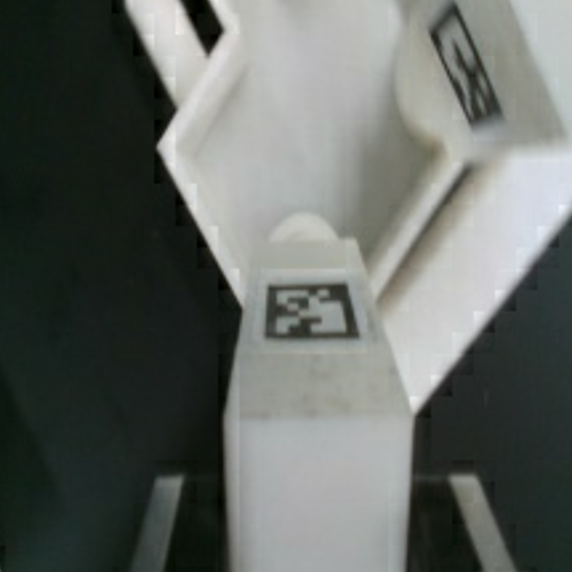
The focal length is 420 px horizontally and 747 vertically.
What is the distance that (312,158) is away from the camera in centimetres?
16.3

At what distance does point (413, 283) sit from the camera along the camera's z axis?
0.451 feet

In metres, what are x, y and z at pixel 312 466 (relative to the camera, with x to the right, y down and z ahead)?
(0.004, 0.016, 0.065)

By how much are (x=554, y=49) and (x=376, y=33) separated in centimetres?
9.2

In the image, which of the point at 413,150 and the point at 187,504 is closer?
the point at 187,504

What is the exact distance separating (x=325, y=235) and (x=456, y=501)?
3.07 inches

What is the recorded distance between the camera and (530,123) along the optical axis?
0.08 m

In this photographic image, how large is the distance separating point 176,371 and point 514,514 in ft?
0.46

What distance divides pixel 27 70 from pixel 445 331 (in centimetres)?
16.7

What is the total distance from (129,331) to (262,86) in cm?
7.7

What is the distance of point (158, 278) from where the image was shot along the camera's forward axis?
0.17 metres

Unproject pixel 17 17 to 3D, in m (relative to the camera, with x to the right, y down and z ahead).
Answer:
(-0.106, -0.060, 0.166)

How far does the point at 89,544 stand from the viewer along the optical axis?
0.18 m

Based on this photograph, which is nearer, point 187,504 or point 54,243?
point 187,504

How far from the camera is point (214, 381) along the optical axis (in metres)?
0.17

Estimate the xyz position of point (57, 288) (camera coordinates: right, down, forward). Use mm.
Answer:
(-93, 1, 172)

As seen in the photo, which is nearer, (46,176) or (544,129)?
(544,129)

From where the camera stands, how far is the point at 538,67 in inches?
2.93

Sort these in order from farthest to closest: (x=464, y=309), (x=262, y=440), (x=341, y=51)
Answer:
(x=341, y=51) → (x=464, y=309) → (x=262, y=440)

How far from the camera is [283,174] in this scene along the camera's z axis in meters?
0.16

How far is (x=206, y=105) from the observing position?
147mm

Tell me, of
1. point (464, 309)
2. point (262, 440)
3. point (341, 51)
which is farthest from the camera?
point (341, 51)

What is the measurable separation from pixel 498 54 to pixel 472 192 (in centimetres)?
5.4
